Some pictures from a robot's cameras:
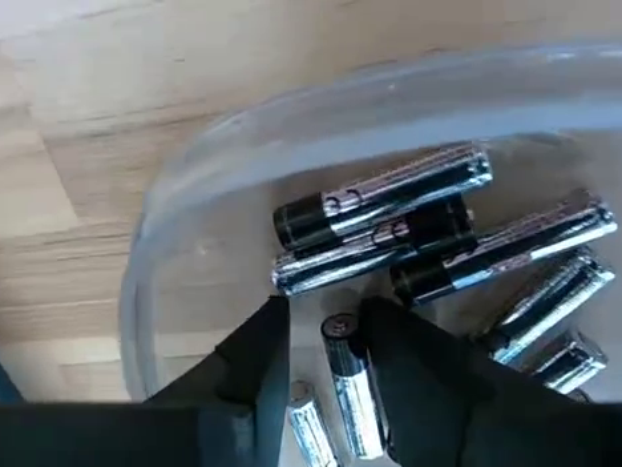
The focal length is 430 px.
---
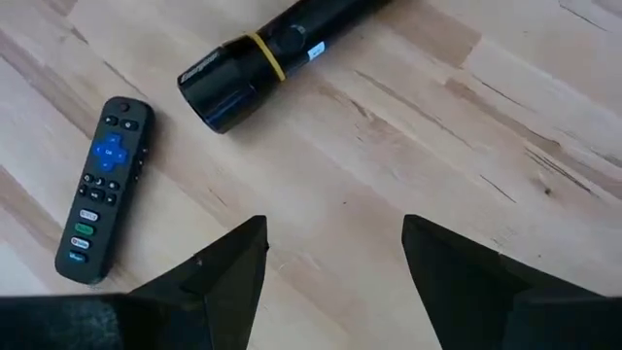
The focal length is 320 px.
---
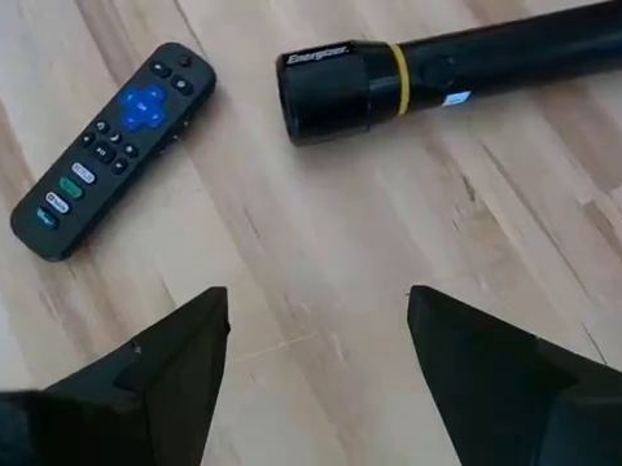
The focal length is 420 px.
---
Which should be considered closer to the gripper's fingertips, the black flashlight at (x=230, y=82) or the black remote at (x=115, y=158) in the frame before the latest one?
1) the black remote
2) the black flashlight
2
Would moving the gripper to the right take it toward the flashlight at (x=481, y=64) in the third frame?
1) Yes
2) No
1
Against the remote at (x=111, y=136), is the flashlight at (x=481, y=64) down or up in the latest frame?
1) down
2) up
2
